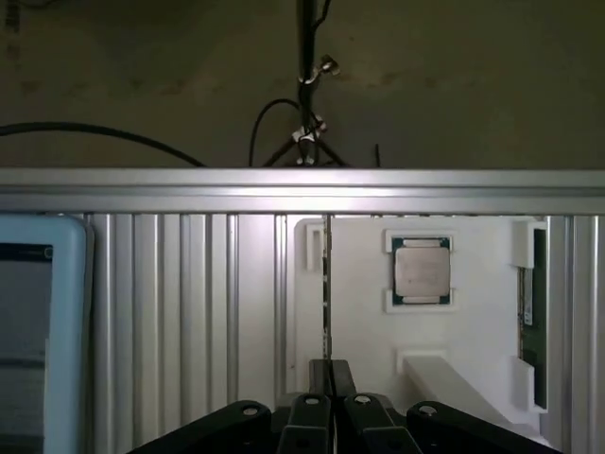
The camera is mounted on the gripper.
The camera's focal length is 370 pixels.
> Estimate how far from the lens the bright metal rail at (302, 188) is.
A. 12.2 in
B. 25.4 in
A.
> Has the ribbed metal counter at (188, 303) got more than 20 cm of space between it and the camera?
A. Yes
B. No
A.
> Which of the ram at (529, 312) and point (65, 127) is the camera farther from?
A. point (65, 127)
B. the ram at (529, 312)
A.
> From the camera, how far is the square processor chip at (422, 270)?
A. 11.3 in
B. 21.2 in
A.
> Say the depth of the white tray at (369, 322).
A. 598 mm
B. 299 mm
B.
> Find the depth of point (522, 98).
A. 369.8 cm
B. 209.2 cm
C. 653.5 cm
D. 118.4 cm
D.
